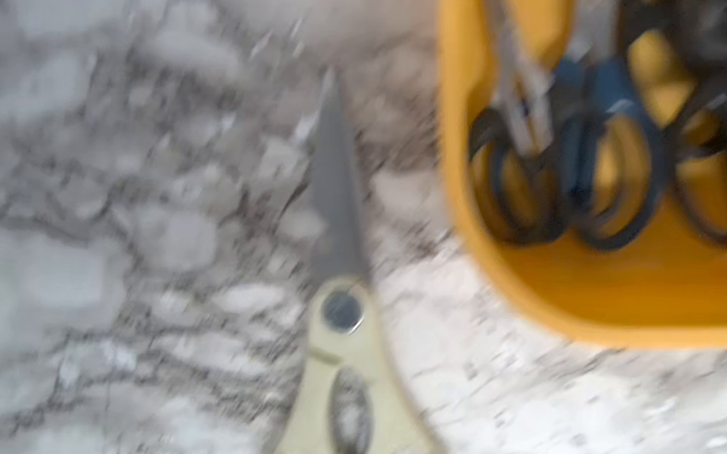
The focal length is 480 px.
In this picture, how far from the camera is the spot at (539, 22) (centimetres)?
about 19.2 cm
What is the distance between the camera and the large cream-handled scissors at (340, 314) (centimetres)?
about 18.9 cm
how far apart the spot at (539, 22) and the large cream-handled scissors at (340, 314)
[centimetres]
about 13.8 cm
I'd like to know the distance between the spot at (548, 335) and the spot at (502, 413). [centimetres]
about 3.5 cm
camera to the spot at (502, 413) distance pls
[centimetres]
about 19.3 cm
